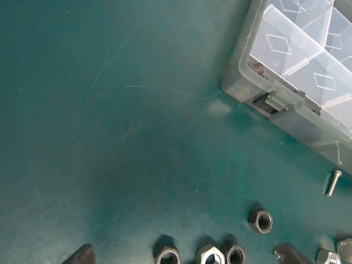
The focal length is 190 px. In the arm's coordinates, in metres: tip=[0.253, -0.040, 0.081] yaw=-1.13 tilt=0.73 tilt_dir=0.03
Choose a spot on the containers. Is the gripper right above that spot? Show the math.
Containers: pixel (342, 72)
Spot straight below the gripper: (153, 230)
Gap right in the picture ~ 0.188 m
Gap up in the picture ~ 0.148 m
Picture right, in the arm's axes = (cos(yaw), sin(yaw)) = (cos(-1.13), sin(-1.13)) = (0.427, -0.904)
Picture up, in the arm's axes = (-sin(yaw), cos(yaw)) = (0.904, 0.427)
Move = gap right * picture right + gap up * picture up = 0.188 * (0.427, -0.904) + 0.148 * (0.904, 0.427) = (0.214, -0.107) m
Target = tip + move = (0.253, -0.040) + (0.214, -0.107) = (0.467, -0.147) m
Distance to move = sqrt(0.214**2 + (-0.107)**2) = 0.239 m
Lined up (within 0.02 m)? 0.239 >= 0.02, so no
